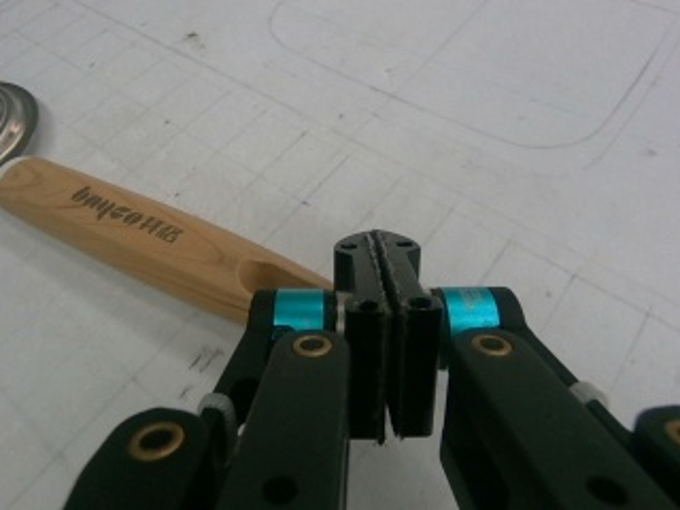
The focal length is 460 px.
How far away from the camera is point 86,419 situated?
0.380 ft

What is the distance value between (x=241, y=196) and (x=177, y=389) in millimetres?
64

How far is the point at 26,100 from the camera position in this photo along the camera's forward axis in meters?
0.176

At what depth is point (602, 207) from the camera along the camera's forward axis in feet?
0.463

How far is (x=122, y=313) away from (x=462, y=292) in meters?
0.097

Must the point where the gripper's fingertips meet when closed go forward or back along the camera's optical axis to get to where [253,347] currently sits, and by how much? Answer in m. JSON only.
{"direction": "back", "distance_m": 0.036}

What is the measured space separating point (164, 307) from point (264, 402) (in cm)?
8.5

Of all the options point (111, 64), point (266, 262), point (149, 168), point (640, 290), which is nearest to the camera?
point (266, 262)

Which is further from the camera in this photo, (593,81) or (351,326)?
(593,81)

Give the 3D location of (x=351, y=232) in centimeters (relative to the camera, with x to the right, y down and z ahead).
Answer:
(0.3, -0.7, 14.1)

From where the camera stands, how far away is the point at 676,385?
11.4cm

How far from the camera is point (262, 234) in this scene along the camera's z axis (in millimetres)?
142

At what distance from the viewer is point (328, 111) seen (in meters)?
0.169

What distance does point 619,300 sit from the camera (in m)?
0.125

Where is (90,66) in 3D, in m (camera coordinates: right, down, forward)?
(-0.106, -0.080, 0.191)

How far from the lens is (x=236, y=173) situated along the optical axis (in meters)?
0.156

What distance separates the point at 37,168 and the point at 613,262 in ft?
0.583

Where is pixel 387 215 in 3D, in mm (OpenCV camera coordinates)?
(15, -12, 143)

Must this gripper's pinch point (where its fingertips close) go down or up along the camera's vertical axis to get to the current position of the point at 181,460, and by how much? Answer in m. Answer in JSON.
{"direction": "down", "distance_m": 0.017}

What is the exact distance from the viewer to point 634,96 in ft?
0.538

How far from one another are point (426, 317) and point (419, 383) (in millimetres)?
11

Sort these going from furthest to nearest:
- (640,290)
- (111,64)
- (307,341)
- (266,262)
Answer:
(111,64) → (640,290) → (266,262) → (307,341)

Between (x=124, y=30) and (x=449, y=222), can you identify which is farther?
(x=124, y=30)

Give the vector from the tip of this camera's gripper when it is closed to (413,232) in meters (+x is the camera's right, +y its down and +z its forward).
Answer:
(0.017, -0.013, 0.027)

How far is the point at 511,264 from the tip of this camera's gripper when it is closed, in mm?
48

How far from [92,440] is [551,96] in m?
0.180

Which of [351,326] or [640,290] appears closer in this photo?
[351,326]
